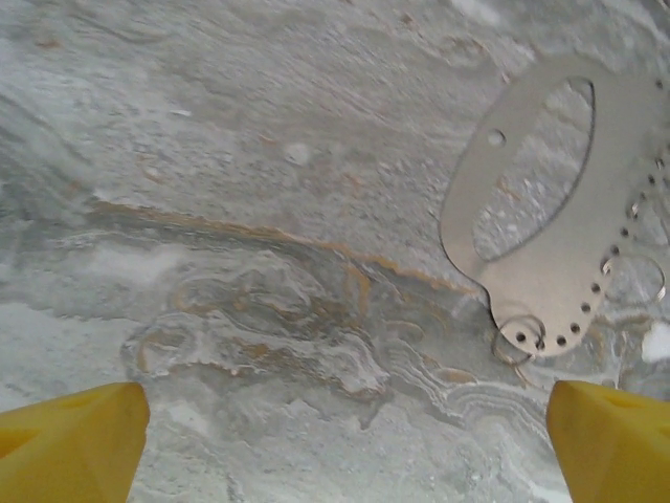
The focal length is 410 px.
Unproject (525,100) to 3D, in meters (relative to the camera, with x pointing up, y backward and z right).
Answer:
(0.071, -0.192, 0.087)

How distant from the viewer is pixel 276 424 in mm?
160

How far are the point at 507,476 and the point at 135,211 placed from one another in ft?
0.61

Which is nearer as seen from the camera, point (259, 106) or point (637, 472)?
point (637, 472)

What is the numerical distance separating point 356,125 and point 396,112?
0.02 meters

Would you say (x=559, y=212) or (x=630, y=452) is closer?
(x=630, y=452)

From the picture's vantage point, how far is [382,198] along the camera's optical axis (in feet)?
0.58

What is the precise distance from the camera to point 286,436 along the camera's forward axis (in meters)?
0.16

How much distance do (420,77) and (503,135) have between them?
1.84 inches

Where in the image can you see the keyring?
(544, 263)

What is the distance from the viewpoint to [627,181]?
0.19 m

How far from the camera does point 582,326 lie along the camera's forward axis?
175 millimetres

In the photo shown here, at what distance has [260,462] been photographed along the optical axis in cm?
15.7

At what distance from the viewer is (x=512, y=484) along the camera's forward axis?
162 millimetres

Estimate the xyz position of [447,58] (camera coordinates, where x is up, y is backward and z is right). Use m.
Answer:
(0.091, -0.192, 0.051)

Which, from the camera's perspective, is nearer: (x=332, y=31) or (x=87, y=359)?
(x=87, y=359)

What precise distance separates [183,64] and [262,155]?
56mm

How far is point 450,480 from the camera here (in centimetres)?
16.1
